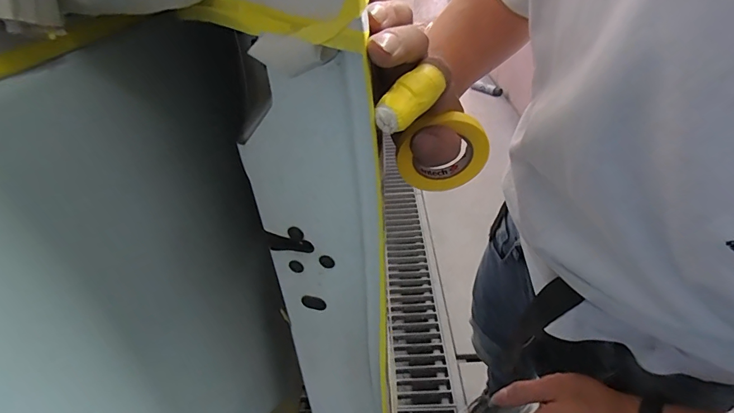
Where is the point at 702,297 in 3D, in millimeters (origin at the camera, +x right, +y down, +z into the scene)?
(196, 53, 239)

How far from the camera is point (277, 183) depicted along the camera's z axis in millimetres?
311

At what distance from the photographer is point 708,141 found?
0.194 metres

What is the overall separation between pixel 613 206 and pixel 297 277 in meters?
0.256

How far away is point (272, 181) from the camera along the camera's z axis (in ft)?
1.021

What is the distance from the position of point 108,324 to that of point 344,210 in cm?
18.2

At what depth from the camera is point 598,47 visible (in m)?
0.239

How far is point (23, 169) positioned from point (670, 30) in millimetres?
330

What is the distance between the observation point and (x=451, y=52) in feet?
1.179

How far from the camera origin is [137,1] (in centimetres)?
22.1

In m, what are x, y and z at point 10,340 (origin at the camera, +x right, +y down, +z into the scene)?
(-0.195, 0.074, 0.224)

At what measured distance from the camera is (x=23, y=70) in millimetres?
213

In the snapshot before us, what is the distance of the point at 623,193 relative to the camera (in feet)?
0.825

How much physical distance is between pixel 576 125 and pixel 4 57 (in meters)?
0.318

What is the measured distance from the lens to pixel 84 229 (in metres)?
0.266

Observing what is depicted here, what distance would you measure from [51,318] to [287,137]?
7.08 inches

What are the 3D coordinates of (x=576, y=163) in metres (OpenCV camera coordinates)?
(0.143, -0.030, 0.279)

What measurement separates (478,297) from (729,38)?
52.0cm

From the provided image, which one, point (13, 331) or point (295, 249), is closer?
point (13, 331)

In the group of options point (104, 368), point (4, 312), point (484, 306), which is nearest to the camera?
point (4, 312)

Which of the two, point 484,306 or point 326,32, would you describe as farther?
point 484,306

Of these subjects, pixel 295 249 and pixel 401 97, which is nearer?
pixel 401 97

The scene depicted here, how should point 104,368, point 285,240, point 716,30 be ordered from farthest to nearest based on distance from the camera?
point 285,240, point 104,368, point 716,30
